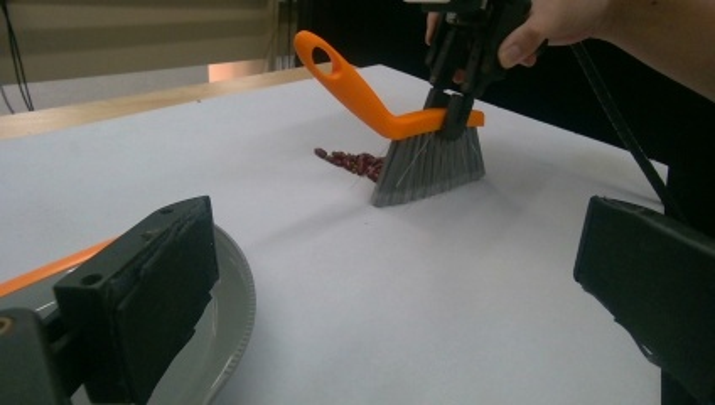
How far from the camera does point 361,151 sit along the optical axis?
40.5 cm

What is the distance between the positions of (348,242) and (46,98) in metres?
1.520

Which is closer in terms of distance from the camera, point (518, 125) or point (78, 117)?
point (78, 117)

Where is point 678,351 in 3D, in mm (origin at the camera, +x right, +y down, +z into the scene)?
(59, 28, 67)

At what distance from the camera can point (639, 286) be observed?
7.5cm

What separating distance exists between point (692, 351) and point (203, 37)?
181.8cm

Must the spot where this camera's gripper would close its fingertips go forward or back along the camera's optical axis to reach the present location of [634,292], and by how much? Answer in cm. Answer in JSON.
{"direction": "back", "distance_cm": 3.6}

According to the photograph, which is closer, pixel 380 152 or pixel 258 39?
pixel 380 152

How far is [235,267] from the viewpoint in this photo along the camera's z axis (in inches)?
7.98

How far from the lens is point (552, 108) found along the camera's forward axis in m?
0.843

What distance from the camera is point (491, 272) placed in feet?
0.891

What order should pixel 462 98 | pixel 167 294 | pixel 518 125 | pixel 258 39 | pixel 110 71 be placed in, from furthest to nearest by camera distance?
1. pixel 258 39
2. pixel 110 71
3. pixel 518 125
4. pixel 462 98
5. pixel 167 294

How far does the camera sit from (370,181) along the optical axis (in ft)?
1.159

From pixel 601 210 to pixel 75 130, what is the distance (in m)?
0.429

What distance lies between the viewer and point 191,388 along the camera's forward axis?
0.543 ft

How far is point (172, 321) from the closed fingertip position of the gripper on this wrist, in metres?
0.065

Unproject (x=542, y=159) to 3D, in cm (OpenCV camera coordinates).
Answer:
(23.4, -5.5, 46.2)

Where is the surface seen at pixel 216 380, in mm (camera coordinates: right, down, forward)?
(-59, 74, 152)

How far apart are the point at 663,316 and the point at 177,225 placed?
98 millimetres

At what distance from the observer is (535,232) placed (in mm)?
324

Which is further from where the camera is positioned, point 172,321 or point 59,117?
point 59,117

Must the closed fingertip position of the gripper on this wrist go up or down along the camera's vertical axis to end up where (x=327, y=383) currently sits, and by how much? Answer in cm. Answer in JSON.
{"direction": "down", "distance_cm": 8.9}

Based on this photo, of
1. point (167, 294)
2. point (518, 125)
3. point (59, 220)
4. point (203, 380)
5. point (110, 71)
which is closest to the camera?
point (167, 294)

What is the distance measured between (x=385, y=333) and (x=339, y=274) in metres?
0.052

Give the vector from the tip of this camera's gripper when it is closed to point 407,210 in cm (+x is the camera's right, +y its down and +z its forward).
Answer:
(3.4, 0.5, 21.1)

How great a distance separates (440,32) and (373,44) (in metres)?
1.043

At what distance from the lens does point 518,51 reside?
0.286m
